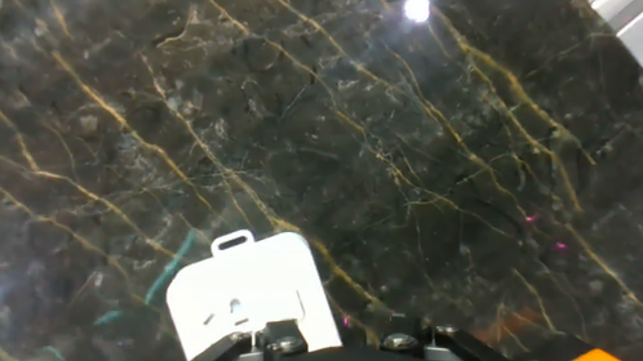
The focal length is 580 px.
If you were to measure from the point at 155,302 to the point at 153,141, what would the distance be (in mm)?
86

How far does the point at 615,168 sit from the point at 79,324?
1.024 feet

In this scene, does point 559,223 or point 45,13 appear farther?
point 559,223

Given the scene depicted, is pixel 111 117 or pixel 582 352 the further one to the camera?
pixel 582 352

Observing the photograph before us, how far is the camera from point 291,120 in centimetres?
32.2

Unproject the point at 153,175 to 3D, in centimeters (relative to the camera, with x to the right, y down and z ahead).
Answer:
(-9.0, -0.3, 31.8)

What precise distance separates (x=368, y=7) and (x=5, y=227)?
225 mm

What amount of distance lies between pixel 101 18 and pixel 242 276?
0.507ft

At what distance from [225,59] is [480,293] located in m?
0.195

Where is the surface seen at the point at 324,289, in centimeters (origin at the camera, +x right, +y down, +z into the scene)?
(0.2, 6.1, 32.7)

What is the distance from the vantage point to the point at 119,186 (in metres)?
0.317

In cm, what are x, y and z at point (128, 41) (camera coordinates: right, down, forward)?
(-10.2, -7.4, 31.4)

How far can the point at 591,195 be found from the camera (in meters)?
0.336

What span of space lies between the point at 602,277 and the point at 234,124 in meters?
0.231

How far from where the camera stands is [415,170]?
0.328 meters

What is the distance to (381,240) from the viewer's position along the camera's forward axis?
1.077ft

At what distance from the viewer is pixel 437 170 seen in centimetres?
32.9

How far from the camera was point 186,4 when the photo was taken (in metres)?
0.316

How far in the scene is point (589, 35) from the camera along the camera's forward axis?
0.334 m

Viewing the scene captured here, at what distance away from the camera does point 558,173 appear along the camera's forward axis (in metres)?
0.334
